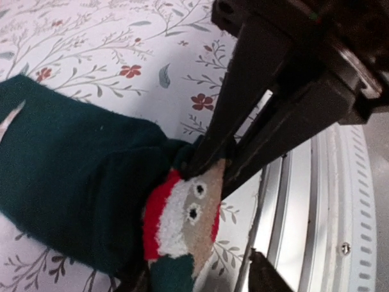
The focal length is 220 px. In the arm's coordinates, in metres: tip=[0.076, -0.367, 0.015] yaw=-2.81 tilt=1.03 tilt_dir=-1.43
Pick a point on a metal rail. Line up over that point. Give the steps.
Metal rail: pixel (301, 212)
Spot straight below the gripper: (203, 261)
Error right in the image ≈ 0.075 m
Error up in the image ≈ 0.032 m
Image right, in the arm's axes = (cos(yaw), sin(yaw)) = (cos(-2.81), sin(-2.81)) = (-0.946, -0.326)
Image up, in the arm's axes = (-sin(yaw), cos(yaw)) = (0.326, -0.946)
Move = error right × image right + error up × image up = 0.075 × (-0.946, -0.326) + 0.032 × (0.326, -0.946) = (-0.061, -0.055) m
New position = tip + move = (0.076, -0.367) + (-0.061, -0.055) = (0.015, -0.422) m
Distance to move = √((-0.061)² + (-0.055)²) = 0.082 m
Lined up before moving (within 0.02 m)? 0.082 ≥ 0.02, so no
